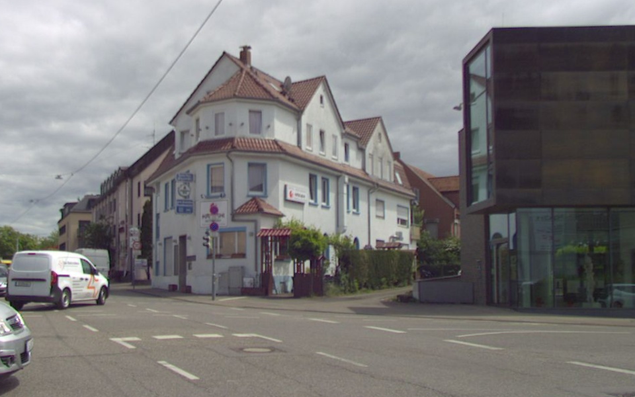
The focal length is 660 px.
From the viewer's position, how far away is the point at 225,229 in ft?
112

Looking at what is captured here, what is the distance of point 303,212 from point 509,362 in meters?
28.0

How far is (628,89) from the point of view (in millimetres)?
24724

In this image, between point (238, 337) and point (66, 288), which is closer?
point (238, 337)

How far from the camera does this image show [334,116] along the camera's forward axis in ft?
140

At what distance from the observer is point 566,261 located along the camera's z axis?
5427cm

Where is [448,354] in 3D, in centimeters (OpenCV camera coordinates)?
(206, 243, 1082)

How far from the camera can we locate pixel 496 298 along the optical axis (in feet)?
85.2

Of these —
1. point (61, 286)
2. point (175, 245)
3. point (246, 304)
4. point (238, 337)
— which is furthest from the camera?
point (175, 245)

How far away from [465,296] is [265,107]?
14386 millimetres

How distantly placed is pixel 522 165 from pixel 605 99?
3654mm

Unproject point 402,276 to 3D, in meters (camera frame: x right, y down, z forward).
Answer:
(5.04, 4.66, 40.89)

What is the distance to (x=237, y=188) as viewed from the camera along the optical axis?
34.2m

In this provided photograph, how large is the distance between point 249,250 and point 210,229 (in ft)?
8.99

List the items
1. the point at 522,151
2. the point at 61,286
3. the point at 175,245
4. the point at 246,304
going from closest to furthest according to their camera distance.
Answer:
1. the point at 61,286
2. the point at 522,151
3. the point at 246,304
4. the point at 175,245

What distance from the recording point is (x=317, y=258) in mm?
31479

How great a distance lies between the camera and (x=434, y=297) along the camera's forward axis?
29.3 meters

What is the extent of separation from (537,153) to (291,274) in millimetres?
15768

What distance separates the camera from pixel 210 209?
34677mm

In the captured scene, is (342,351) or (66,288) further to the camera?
(66,288)

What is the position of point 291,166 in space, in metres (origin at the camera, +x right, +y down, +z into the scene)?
(-1.53, -1.71, 36.68)

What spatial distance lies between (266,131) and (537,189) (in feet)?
51.7

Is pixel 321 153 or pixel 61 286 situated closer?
pixel 61 286
